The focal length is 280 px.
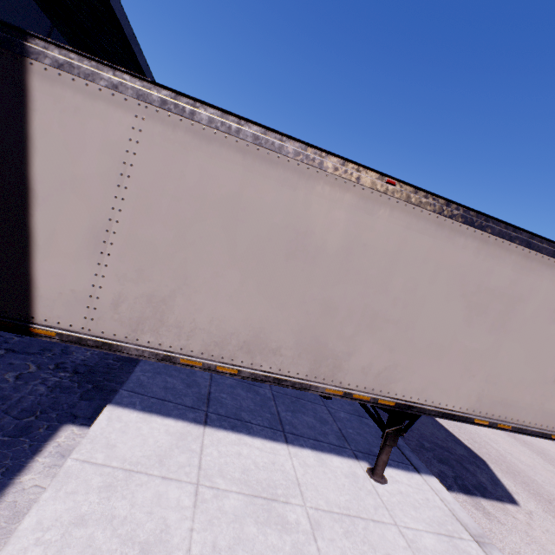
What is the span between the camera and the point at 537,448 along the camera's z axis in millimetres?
9898

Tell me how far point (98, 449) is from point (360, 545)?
9.47 feet

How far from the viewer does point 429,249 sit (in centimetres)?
360

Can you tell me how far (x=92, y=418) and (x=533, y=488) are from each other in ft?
31.3

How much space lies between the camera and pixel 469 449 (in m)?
7.36

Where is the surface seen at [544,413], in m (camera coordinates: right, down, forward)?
(4.13, 2.10, 4.30)

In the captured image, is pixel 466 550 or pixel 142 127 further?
pixel 466 550

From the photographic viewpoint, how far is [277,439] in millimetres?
4113

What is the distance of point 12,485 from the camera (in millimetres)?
2693

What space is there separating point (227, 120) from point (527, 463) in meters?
11.7

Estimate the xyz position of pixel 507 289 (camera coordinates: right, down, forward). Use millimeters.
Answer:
(3228, 164, 3891)

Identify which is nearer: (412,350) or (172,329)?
(172,329)

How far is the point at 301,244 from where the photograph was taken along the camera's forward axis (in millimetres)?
3287

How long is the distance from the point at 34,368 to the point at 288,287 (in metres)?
4.41

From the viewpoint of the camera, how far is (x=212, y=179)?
3021mm

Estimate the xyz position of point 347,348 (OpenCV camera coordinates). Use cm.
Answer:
(90, 91, 356)

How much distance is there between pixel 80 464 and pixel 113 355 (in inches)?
132

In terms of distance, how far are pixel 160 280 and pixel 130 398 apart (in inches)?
73.3

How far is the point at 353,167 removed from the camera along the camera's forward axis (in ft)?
10.9

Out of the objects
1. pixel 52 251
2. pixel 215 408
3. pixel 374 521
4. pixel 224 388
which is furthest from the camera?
pixel 224 388

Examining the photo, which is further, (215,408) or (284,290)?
(215,408)

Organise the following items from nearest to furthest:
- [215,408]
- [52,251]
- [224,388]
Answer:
[52,251] → [215,408] → [224,388]

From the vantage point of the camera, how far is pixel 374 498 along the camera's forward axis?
3.70 meters
